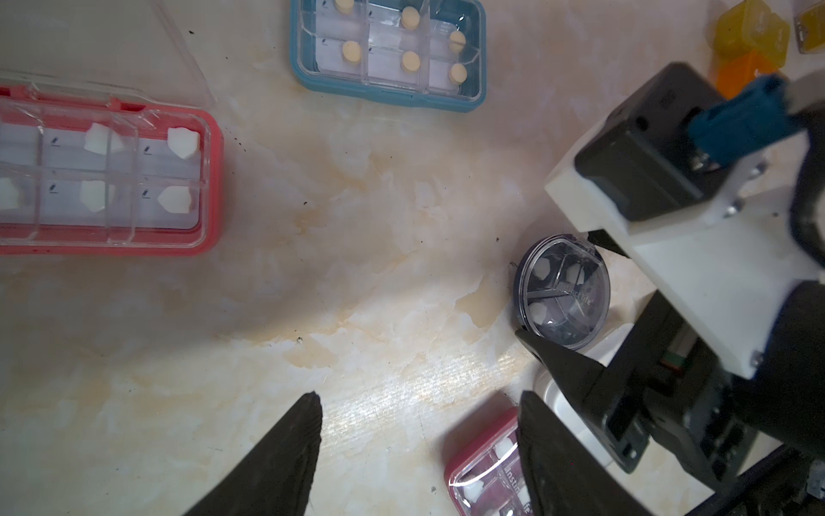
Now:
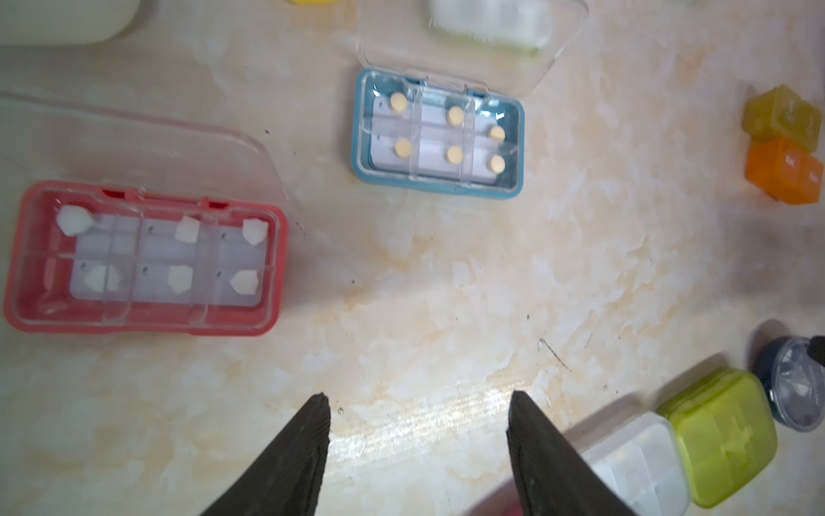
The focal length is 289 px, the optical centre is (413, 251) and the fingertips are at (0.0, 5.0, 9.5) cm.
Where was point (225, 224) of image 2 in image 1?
[147, 135]
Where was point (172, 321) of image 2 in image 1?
[90, 241]
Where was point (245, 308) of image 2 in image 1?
[180, 230]
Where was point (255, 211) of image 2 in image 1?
[180, 116]
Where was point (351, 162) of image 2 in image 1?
[293, 65]
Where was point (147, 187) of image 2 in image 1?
[40, 84]
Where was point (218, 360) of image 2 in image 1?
[154, 289]
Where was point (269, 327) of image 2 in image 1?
[207, 247]
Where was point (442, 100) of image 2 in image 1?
[395, 2]
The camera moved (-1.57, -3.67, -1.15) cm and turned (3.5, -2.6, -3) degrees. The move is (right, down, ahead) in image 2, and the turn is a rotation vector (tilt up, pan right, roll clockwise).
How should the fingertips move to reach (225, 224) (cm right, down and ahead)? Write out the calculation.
Match in image 1: (147, 135)
Lens distortion: small
Without the rotation = (147, 135) rotated by (-3.5, 2.6, 3) degrees = (181, 147)
Disparity in y = 147 - 224 = -77 px
Pixels from centre = 147 - 251 = -104 px
Depth = (focal length * move down - pixels from centre * move ahead) / disparity = (289 * (-3.67) - (-104) * (-1.15)) / (-77) = (-1060.63 - 119.6) / (-77) = -1180.23 / (-77) = 15.3 cm
Right of the camera = (x - centre x) * depth / focal length = (225 - 413) * 15.3 / 289 = -10.0 cm
Down from the camera = (y - centre y) * depth / focal length = (224 - 251) * 15.3 / 289 = -1.4 cm
Offset = (right, down, depth) - fingertips = (-10.0, -1.4, 15.3) - (0.0, 5.0, 9.5) = (-10.0, -6.4, 5.8) cm
If I closed now, would that point be between the fingertips? no
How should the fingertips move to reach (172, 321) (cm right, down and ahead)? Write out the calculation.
Match in image 1: (90, 241)
Lens distortion: small
Without the rotation = (90, 241) rotated by (-3.5, 2.6, 3) degrees = (119, 243)
Disparity in y = 243 - 321 = -78 px
Pixels from centre = 243 - 251 = -8 px
Depth = (focal length * move down - pixels from centre * move ahead) / disparity = (289 * (-3.67) - (-8) * (-1.15)) / (-78) = (-1060.63 - 9.2) / (-78) = -1069.83 / (-78) = 13.7 cm
Right of the camera ~ -11.4 cm
Down from the camera ~ 3.1 cm
Offset = (right, down, depth) - fingertips = (-11.4, 3.1, 13.7) - (0.0, 5.0, 9.5) = (-11.4, -1.9, 4.2) cm
If I closed now, would that point be between the fingertips? no
